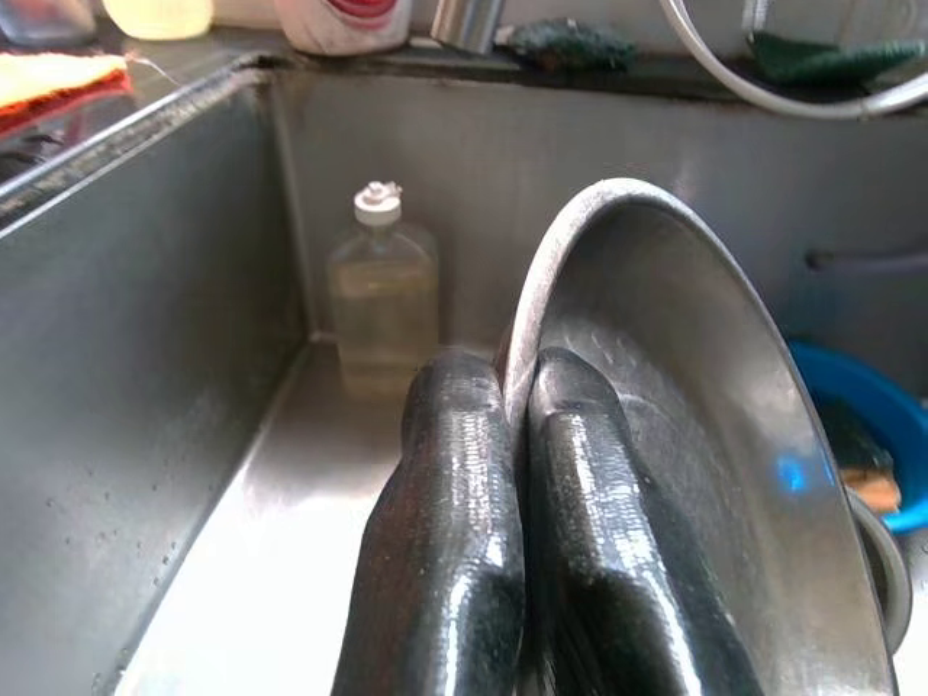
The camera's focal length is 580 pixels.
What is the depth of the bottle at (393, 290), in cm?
38.7
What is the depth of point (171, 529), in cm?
31.5
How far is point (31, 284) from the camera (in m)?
0.211
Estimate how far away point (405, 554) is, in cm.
5.8
